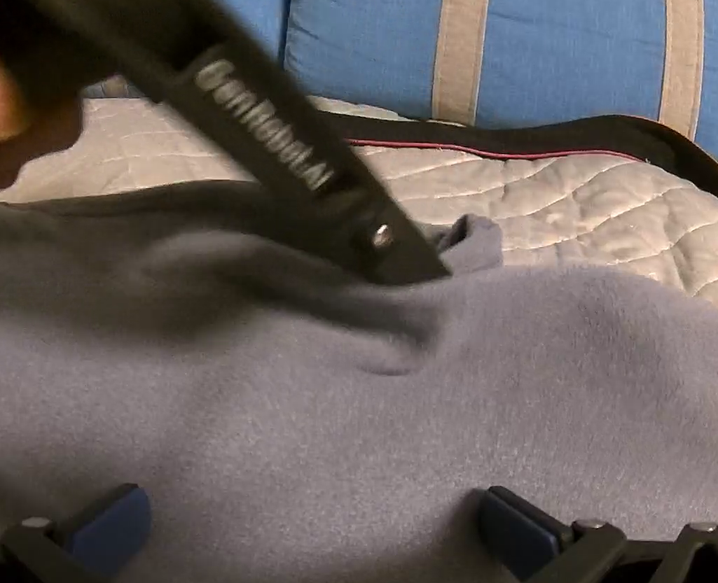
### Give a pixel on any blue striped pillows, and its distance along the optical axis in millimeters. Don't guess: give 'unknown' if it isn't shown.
565,14, 413 mm

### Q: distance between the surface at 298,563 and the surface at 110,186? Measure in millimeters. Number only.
305

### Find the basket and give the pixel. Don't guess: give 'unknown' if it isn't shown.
unknown

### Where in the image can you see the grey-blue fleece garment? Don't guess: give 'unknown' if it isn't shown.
390,441

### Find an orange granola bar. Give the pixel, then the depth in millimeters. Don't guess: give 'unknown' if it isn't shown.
unknown

